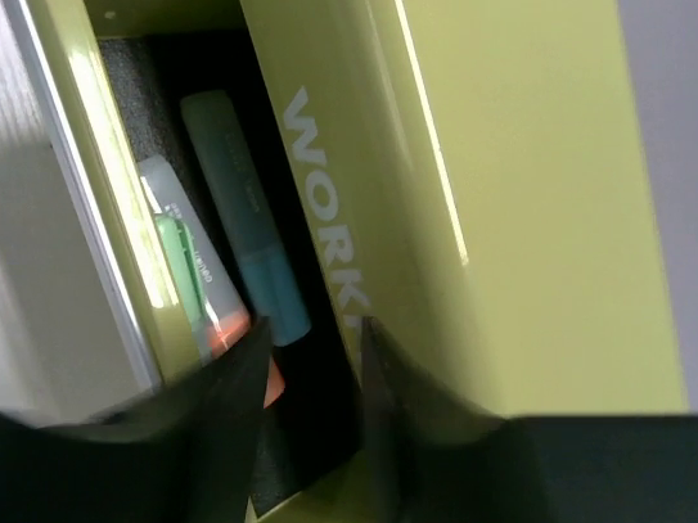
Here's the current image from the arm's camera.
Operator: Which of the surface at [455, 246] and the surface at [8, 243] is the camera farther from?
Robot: The surface at [8, 243].
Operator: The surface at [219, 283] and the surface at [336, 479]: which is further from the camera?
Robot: The surface at [336, 479].
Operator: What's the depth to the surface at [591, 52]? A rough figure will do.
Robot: Roughly 196 mm.
